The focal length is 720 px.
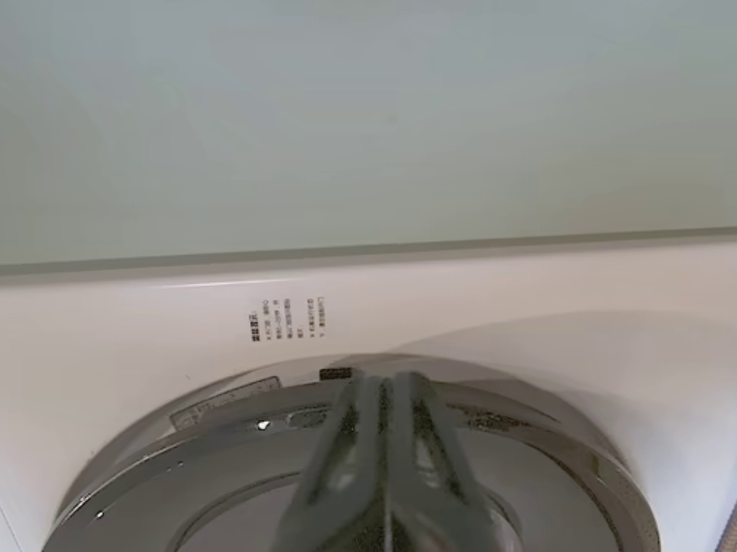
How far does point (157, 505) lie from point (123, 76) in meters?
0.27

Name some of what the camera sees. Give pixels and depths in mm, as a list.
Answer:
- door [117,541]: 477 mm

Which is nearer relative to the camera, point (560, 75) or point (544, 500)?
point (560, 75)

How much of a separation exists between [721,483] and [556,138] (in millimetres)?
337

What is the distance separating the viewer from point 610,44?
1.162ft

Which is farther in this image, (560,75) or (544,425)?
(544,425)

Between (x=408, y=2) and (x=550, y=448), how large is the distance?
0.28 meters

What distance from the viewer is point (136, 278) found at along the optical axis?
1.286ft

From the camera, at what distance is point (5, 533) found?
49.5 cm

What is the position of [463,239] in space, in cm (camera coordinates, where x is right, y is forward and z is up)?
(5.3, 40.1, 2.0)

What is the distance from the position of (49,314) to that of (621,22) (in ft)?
1.11

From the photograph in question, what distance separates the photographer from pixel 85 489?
440mm

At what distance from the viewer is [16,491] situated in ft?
1.54

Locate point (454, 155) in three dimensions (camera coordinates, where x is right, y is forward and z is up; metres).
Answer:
(0.045, 0.376, 0.063)

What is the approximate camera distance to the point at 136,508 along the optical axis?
458mm

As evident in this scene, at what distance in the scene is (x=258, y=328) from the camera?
41.6cm

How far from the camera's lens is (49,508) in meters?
0.48

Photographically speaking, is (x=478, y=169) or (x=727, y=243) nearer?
(x=478, y=169)
